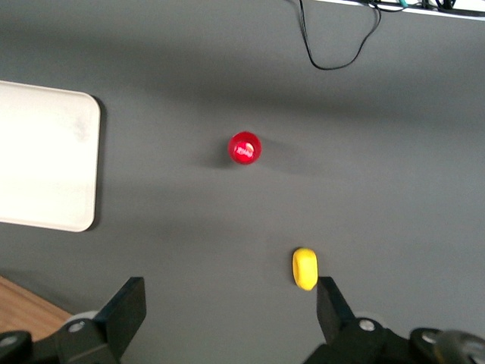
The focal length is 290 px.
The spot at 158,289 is 0.0cm above the work surface.
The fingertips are 41.4cm off the work surface.
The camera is 55.8cm above the work surface.
